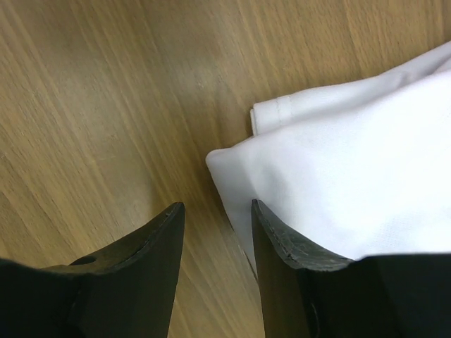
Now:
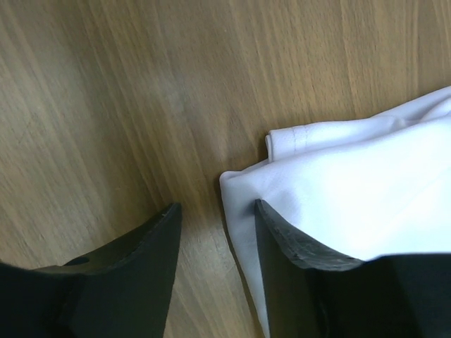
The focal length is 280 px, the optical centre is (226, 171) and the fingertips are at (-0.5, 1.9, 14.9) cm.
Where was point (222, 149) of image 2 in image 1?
[212, 126]
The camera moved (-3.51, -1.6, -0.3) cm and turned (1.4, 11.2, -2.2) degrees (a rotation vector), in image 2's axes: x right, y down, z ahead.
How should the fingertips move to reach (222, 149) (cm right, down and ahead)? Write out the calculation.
Same point in image 1: (212, 126)
Lens distortion: small
With the camera's turn undone = (212, 126) rotated by (-1.4, -11.2, 2.2) degrees = (158, 130)
Parallax in x = 158 − 222 = -64 px
Pixels from centre = 158 − 226 = -68 px
Depth = (focal length × move right − pixels from centre × move ahead) ÷ parallax = (280 × (-3.51) − (-68) × (-0.3)) ÷ (-64) = (-982.8 − 20.4) ÷ (-64) = -1003.2 ÷ (-64) = 15.7 cm
Right of the camera = (x − centre x) × depth ÷ focal length = (222 − 226) × 15.7 ÷ 280 = -0.2 cm
Down from the camera = (y − centre y) × depth ÷ focal length = (149 − 171) × 15.7 ÷ 280 = -1.2 cm
Offset = (right, down, depth) − fingertips = (-0.2, -1.2, 15.7) − (-0.5, 1.9, 14.9) = (0.3, -3.1, 0.8) cm
Is that point where the fingertips would close? no
